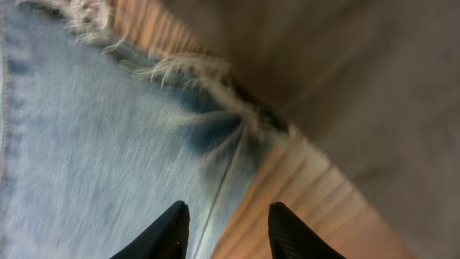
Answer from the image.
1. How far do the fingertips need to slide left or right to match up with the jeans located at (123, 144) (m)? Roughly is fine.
0.05 meters to the left, roughly.
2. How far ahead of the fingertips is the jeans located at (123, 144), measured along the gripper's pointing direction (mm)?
Around 35 millimeters to go.
